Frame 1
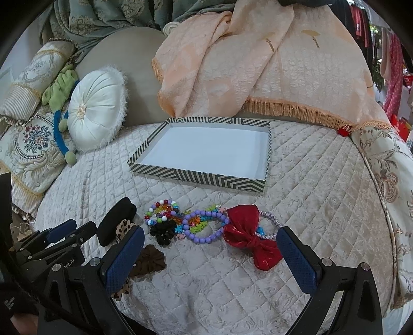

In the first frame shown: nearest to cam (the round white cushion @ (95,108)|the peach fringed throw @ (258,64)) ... the peach fringed throw
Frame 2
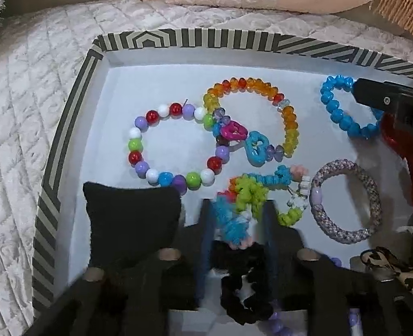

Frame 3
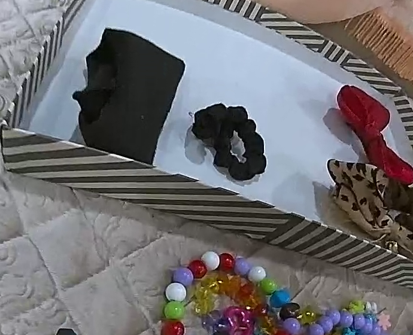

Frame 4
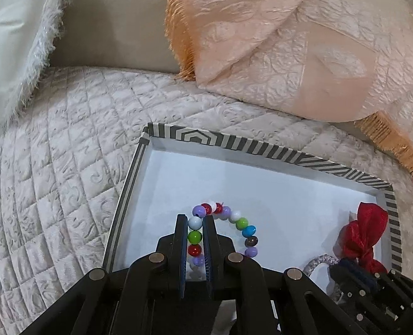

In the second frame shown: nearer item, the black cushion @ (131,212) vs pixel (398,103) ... pixel (398,103)
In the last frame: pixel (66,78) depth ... 241 millimeters
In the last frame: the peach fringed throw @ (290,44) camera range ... 184 millimeters
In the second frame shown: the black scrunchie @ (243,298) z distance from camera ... 125 millimeters
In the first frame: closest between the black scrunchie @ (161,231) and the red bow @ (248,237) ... the red bow
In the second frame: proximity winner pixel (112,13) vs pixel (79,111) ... pixel (79,111)
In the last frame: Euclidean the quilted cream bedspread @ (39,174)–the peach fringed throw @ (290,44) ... 328 millimeters
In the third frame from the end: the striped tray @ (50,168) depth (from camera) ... 132 millimeters
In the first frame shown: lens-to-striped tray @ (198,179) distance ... 313 millimeters
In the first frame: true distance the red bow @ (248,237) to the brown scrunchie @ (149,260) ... 151 millimeters
